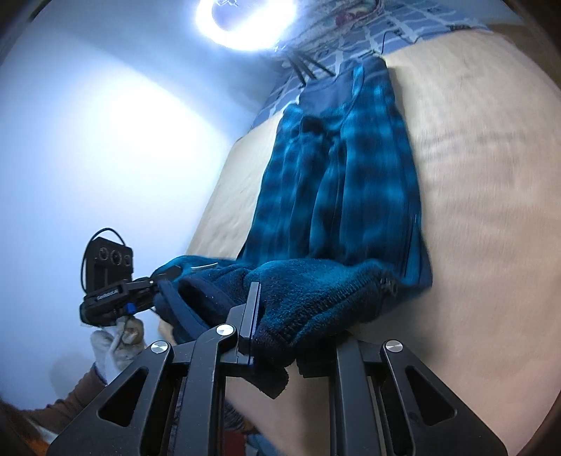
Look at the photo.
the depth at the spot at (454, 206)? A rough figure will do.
around 16cm
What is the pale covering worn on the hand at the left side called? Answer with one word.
Glove
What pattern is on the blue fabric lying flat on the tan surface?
A dark plaid check
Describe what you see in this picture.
Your black gripper jaws are over blue cloth spread on a tan surface, with another black gripper holding part of the cloth at the left and a bright light at the top.
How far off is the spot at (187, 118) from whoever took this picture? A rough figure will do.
around 64cm
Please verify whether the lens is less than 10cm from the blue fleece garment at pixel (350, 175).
nope
